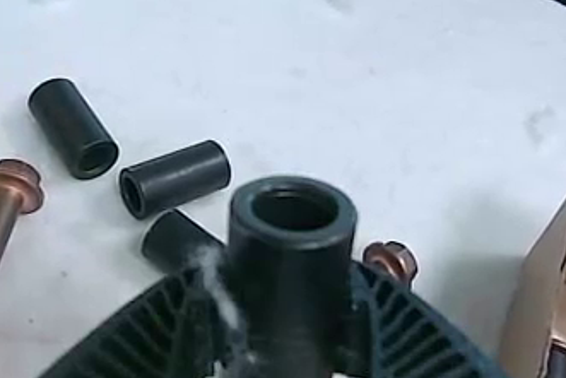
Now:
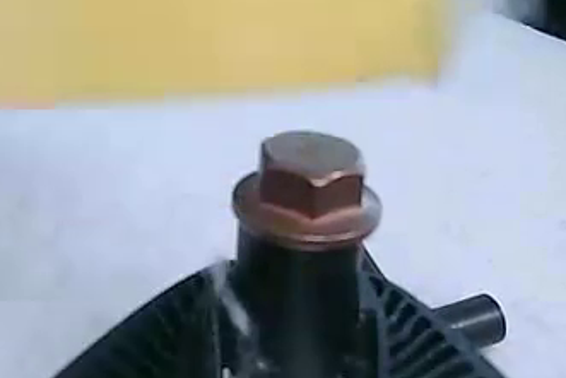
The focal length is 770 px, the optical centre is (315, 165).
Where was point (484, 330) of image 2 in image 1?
[209, 177]
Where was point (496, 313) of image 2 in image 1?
[221, 158]
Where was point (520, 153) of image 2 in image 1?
[258, 0]
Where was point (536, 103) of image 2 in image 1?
out of view
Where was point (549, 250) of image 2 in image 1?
[281, 96]
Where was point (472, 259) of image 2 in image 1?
[203, 107]
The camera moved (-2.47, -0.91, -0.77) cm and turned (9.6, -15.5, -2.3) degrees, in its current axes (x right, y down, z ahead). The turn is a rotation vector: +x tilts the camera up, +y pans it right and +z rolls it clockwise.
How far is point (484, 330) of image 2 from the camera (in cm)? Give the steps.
Same point in image 1: (209, 177)
Lens distortion: small
With the camera's turn undone = (209, 177) rotated by (-9.6, 15.5, 2.3) degrees = (416, 308)
Shift in x = 416 - 484 = -68 px
Pixels from centre = 416 - 315 = 101 px
Depth = (focal length · move right - pixels from centre · move ahead) / shift = (770 · (-2.47) - 101 · (-0.77)) / (-68) = (-1901.9 - (-77.77)) / (-68) = -1824.13 / (-68) = 26.8 cm
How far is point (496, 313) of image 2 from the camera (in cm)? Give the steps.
Same point in image 1: (221, 158)
Lens distortion: small
With the camera's turn undone = (221, 158) rotated by (-9.6, 15.5, 2.3) degrees = (429, 289)
Shift in x = 429 - 496 = -67 px
Pixels from centre = 429 - 315 = 114 px
Depth = (focal length · move right - pixels from centre · move ahead) / shift = (770 · (-2.47) - 114 · (-0.77)) / (-67) = (-1901.9 - (-87.78)) / (-67) = -1814.12 / (-67) = 27.1 cm
